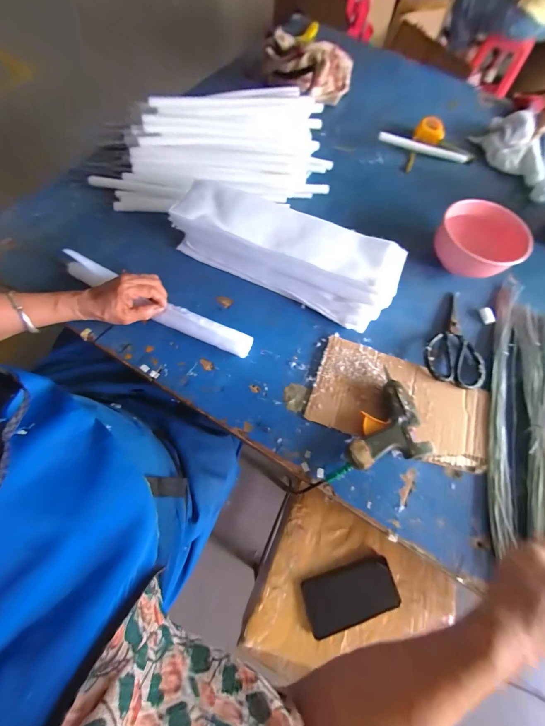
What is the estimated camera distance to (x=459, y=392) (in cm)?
42.5

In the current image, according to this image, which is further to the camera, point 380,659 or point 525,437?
point 525,437

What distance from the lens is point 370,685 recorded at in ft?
0.755

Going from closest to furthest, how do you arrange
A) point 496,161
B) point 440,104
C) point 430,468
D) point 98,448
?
point 98,448 → point 430,468 → point 496,161 → point 440,104

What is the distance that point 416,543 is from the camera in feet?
1.153

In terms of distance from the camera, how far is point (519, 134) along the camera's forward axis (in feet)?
2.131

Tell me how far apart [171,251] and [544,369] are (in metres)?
0.670

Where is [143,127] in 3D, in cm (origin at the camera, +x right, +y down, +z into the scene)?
(-24.3, -44.4, 51.2)

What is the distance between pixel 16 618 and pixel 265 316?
410mm

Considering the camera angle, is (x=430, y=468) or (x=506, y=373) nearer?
(x=430, y=468)

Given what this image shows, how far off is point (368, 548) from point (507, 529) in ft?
0.845

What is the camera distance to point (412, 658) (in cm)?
23.5

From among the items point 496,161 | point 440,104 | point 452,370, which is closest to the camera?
point 452,370

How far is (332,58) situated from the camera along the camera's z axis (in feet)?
2.231

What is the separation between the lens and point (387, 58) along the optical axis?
2.681 ft

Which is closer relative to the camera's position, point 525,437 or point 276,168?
point 525,437

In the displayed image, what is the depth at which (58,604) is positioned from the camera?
14.7cm

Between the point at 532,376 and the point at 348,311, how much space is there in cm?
31.9

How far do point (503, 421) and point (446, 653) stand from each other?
0.317 meters

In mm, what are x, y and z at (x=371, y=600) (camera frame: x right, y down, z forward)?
(177, 425, 486)

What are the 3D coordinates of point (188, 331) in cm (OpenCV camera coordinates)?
(-13.3, -5.0, 43.1)

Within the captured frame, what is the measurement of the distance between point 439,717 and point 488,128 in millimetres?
1122

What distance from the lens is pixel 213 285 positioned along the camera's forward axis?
1.589 feet
